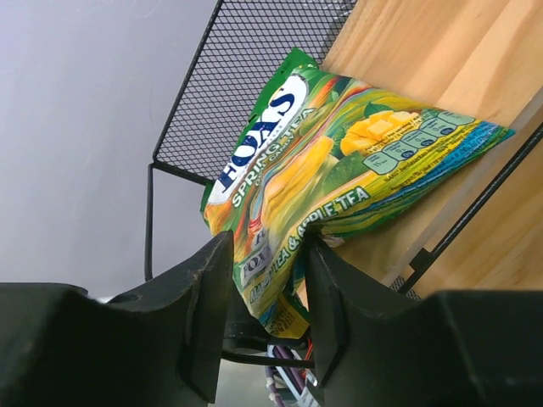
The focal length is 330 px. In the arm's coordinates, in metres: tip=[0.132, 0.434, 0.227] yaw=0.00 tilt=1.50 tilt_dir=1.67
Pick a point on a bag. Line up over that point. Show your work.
Bag: pixel (336, 153)
Going straight down, the gripper lands at: (271, 244)
Error right in the image ~ 0.041 m
Error up in the image ~ 0.027 m
Image right, in the arm's axes = (cos(yaw), sin(yaw)) = (cos(0.00), sin(0.00)) = (1.000, 0.000)
Image up, in the arm's axes = (-sin(yaw), cos(yaw)) = (0.000, 1.000)
Move = error right * image right + error up * image up = 0.041 * (1.000, 0.000) + 0.027 * (0.000, 1.000) = (0.041, 0.027) m
Goal = tip + move = (0.132, 0.434) + (0.041, 0.027) = (0.173, 0.461) m
Length of the move = sqrt(0.041**2 + 0.027**2) = 0.049 m
Lined up before moving (within 0.02 m)? 0.049 >= 0.02, so no
